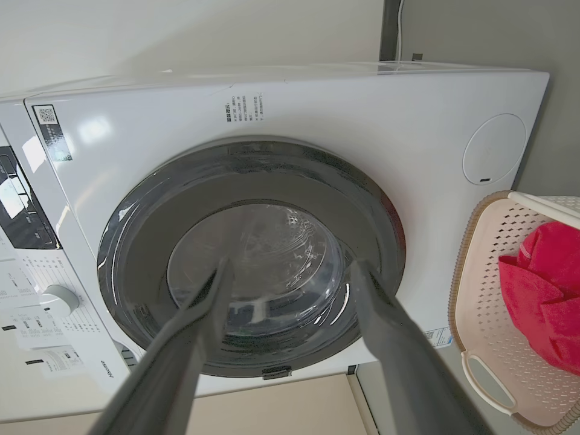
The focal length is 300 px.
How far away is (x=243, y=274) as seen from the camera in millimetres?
547

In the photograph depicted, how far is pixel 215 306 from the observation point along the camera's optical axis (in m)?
0.08

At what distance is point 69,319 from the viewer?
523 millimetres

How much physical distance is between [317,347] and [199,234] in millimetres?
332

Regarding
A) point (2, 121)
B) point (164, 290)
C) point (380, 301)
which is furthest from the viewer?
point (164, 290)

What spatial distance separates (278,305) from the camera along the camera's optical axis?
0.60 meters

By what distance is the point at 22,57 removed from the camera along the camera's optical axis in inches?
26.76

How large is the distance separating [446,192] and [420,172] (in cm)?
6.8

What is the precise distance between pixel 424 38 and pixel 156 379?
86.4 centimetres

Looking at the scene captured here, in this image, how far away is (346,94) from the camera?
38.6cm

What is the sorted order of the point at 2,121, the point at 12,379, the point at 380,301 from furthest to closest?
the point at 12,379 > the point at 2,121 > the point at 380,301

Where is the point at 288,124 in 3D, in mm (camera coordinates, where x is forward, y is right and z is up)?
(395, -2, 123)

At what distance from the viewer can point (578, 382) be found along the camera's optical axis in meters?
0.41

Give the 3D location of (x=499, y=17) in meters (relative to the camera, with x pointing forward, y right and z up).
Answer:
(0.502, 0.369, 0.352)

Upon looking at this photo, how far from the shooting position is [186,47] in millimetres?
718

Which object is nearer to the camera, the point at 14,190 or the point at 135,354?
the point at 14,190

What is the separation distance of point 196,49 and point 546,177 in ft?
2.55

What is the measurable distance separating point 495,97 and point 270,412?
134.6 centimetres

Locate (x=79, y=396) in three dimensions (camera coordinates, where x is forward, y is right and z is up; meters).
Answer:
(1.081, -0.801, -0.682)

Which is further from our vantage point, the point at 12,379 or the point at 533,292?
the point at 12,379

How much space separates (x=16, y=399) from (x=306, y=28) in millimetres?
1640

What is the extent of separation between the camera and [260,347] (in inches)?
23.49

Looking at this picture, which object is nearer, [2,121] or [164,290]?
[2,121]
